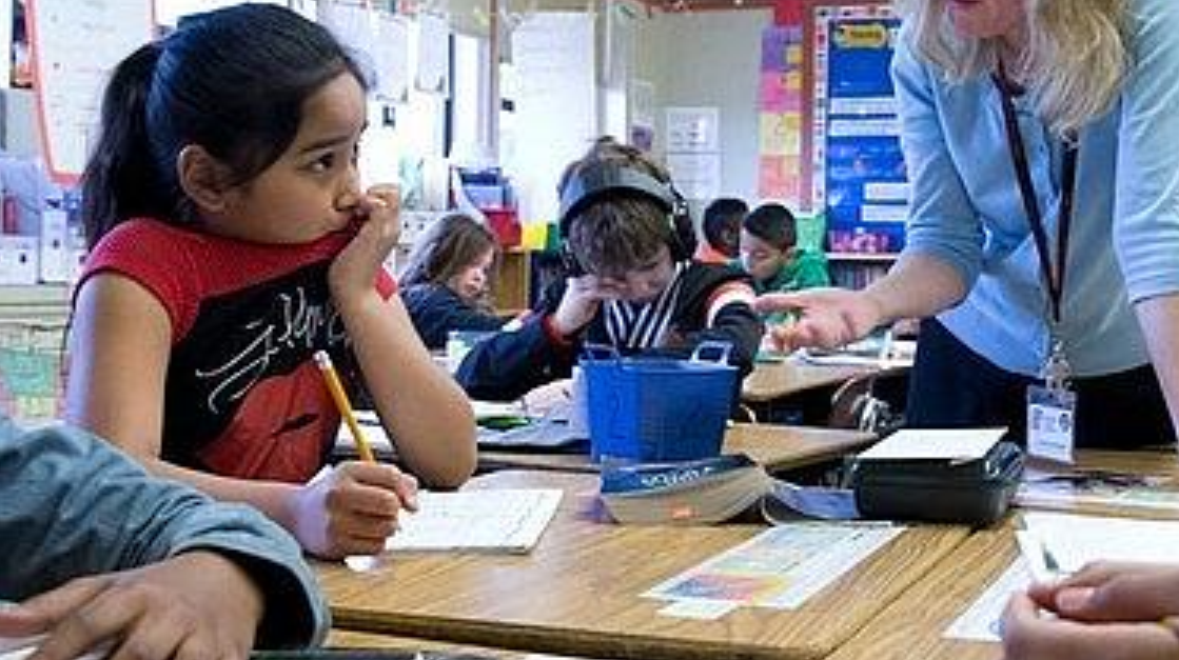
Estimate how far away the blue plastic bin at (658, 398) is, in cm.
166.2
